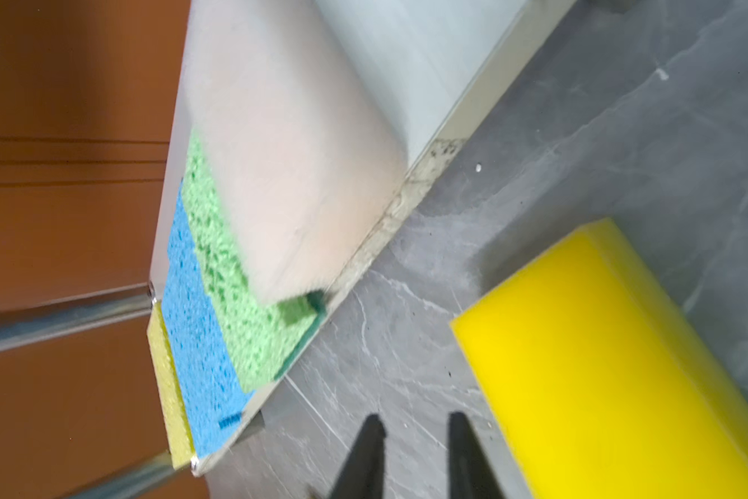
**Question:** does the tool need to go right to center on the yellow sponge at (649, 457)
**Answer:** Yep.

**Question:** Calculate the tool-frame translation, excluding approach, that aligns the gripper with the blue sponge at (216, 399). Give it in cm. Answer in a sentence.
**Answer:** To line the gripper up with the blue sponge at (216, 399) in its own frame, it should move 11.4 centimetres left and 10.0 centimetres down.

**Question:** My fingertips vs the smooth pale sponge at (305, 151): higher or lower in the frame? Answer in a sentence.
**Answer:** The fingertips are lower in the frame.

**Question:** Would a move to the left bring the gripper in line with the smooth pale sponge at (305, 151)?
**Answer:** Yep.

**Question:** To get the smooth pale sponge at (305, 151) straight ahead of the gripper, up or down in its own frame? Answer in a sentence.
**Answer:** In the tool frame, the vertical direction toward the smooth pale sponge at (305, 151) is up.

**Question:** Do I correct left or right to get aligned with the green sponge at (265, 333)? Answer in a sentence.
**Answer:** In this image, the green sponge at (265, 333) sits on the gripper's left.

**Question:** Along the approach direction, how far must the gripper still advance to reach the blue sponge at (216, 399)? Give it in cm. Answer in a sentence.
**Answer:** Projected onto the approach axis, the distance from the fingertips to the blue sponge at (216, 399) comes to 9.2 centimetres.

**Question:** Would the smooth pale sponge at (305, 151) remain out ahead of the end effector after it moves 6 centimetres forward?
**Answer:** Nope.

